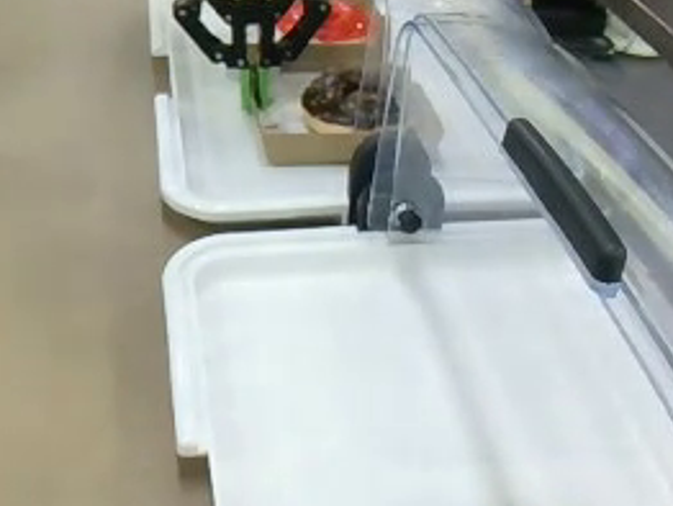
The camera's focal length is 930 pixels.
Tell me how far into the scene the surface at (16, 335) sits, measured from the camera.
~542 mm
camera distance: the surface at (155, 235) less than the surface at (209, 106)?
yep
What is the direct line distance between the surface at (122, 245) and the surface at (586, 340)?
~314 mm
